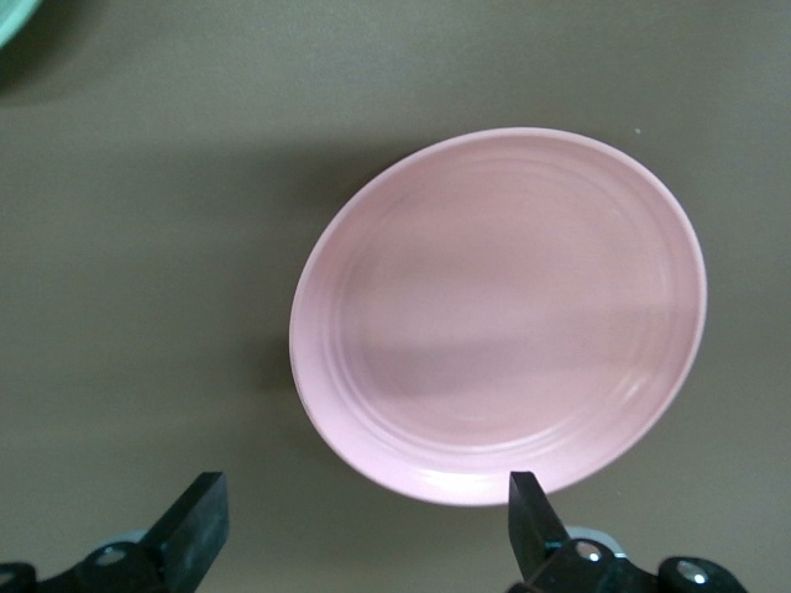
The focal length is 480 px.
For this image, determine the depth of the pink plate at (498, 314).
24.6 cm
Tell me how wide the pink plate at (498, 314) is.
19.4 cm
